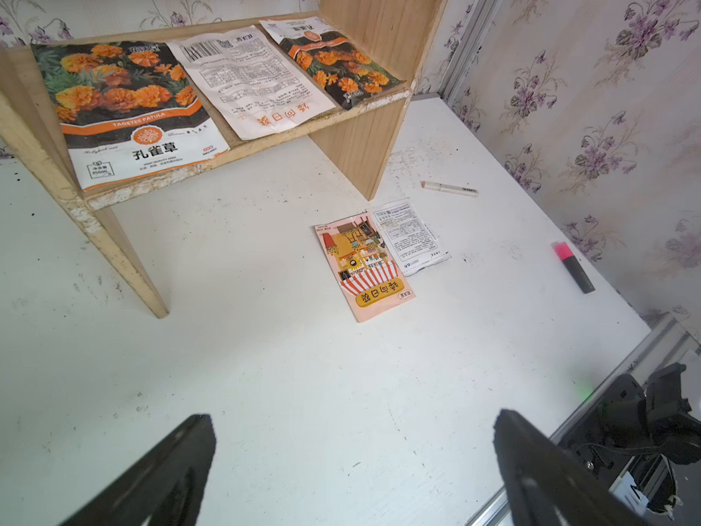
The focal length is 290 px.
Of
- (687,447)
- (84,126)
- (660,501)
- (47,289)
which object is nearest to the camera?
(84,126)

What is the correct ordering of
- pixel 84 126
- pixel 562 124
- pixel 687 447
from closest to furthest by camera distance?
pixel 84 126 → pixel 687 447 → pixel 562 124

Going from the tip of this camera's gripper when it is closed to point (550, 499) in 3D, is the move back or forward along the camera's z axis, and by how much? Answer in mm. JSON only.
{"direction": "back", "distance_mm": 24}

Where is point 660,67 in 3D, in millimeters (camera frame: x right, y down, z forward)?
(560, -331, 517)

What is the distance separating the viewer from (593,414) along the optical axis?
0.451m

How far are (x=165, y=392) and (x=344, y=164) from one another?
1.459ft

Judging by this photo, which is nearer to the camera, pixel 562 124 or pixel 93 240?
pixel 93 240

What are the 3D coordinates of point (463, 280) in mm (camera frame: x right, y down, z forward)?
(204, 29, 529)

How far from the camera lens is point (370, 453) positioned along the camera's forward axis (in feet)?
1.218

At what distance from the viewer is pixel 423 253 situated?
53.6cm

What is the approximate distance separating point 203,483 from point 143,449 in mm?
328

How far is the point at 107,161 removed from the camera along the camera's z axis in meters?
0.235

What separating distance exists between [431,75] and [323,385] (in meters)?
0.803

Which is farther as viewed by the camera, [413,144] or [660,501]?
[413,144]

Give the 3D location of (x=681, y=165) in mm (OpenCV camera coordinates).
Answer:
(614, -169, 532)

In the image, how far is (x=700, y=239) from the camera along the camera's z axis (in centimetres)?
53.8

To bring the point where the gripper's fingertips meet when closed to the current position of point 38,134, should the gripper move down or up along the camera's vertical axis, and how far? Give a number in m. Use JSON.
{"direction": "up", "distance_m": 0.126}

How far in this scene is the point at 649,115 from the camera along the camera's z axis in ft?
1.791

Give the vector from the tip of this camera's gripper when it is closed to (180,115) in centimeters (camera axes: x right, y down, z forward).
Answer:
(-15.9, -17.8, 17.9)

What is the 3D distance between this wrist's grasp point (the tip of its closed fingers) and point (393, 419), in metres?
0.338

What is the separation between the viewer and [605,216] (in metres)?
0.651

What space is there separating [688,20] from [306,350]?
798mm

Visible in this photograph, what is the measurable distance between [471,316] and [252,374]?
13.92 inches

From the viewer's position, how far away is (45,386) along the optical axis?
13.24 inches

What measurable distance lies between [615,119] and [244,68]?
71.2cm

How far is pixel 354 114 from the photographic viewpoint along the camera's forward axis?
35.5 centimetres

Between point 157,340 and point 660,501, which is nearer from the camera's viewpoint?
point 157,340
